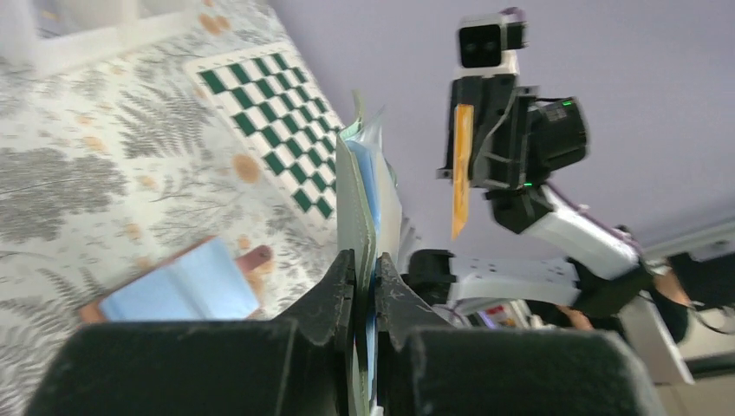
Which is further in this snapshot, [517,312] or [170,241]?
[517,312]

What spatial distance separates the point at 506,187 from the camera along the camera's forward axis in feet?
1.07

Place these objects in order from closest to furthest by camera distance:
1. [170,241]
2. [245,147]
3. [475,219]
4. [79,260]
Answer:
[79,260] → [170,241] → [245,147] → [475,219]

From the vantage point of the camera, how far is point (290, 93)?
2.360ft

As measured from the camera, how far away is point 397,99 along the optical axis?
0.83 m

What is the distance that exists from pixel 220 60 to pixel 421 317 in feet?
2.03

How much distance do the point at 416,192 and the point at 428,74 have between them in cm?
27.4

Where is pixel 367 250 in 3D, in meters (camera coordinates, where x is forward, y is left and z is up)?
(0.139, 0.001, -0.014)

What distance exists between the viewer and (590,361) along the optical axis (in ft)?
0.10

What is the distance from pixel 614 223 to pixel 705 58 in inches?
13.16

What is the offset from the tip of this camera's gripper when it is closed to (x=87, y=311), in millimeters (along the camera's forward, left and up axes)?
(154, 229, -63)

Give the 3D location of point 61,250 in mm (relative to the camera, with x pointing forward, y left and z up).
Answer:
(309, 257, -33)

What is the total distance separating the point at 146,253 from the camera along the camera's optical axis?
36.6 cm

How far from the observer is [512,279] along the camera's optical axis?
22.31 inches

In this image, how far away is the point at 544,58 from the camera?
28.18 inches

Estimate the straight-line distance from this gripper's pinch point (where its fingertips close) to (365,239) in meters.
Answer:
0.01

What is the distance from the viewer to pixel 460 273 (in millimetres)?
575

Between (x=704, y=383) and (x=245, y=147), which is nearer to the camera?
(x=245, y=147)

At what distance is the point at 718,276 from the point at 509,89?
0.86 m

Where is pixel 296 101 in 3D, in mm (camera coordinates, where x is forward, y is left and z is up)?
(726, 141, 215)

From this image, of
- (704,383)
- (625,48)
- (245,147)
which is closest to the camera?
(245,147)

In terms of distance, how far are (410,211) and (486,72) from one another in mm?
597

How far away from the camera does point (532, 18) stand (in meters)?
0.70

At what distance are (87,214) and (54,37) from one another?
0.617 ft

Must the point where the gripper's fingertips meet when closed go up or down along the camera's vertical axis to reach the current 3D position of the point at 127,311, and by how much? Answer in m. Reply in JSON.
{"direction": "down", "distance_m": 0.068}

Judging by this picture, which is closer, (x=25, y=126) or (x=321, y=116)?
(x=25, y=126)

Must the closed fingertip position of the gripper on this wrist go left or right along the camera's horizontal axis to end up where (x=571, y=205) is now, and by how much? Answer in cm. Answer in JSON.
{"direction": "right", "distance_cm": 26.8}
